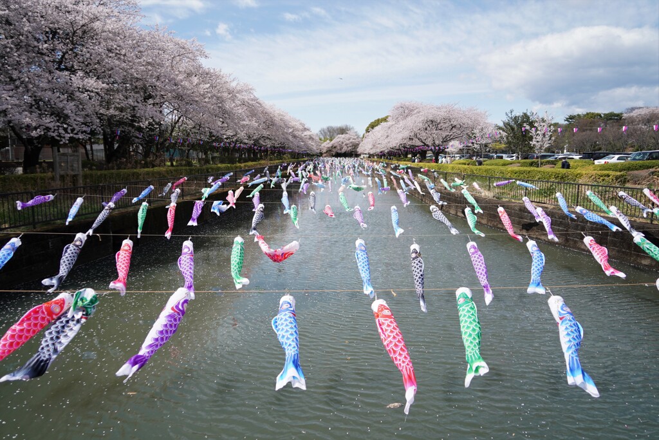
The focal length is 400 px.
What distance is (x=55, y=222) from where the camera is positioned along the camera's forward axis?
930 centimetres

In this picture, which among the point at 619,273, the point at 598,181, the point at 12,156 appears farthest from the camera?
the point at 12,156

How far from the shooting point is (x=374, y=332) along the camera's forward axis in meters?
6.59

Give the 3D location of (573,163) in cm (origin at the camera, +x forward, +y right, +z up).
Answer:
(2014, 1236, 283)

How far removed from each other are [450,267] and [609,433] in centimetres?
583

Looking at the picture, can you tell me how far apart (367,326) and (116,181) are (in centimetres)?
1268

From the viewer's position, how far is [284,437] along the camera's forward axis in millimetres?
4332

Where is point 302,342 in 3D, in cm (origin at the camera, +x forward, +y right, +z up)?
(625, -42, -192)

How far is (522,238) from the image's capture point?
13.3 m

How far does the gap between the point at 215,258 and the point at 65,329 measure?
307 inches

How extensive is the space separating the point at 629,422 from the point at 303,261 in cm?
738

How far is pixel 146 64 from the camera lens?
18.6 meters

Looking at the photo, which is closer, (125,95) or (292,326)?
(292,326)

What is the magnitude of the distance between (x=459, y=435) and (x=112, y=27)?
17868 mm

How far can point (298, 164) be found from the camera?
174 feet

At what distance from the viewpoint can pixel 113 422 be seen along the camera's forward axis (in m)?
4.46

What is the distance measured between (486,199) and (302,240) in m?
7.66

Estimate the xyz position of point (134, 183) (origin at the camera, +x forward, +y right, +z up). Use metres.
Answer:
(13.98, -6.84, 1.29)

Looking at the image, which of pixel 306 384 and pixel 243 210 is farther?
pixel 243 210

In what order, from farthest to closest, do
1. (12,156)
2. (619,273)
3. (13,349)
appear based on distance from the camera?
(12,156), (619,273), (13,349)

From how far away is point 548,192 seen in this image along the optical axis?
1352 centimetres

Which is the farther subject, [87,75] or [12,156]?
[12,156]

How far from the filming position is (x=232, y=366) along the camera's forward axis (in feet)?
18.3
